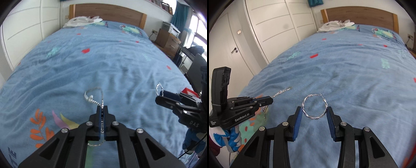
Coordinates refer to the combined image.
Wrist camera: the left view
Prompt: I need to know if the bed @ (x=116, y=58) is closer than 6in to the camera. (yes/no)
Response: No

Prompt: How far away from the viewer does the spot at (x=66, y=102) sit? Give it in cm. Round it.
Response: 18

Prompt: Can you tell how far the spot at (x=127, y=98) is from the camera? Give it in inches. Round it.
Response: 8

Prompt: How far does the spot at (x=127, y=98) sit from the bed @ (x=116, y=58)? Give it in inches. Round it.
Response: 8

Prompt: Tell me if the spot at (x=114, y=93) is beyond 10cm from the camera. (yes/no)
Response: Yes

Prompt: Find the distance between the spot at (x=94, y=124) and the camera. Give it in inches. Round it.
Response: 3

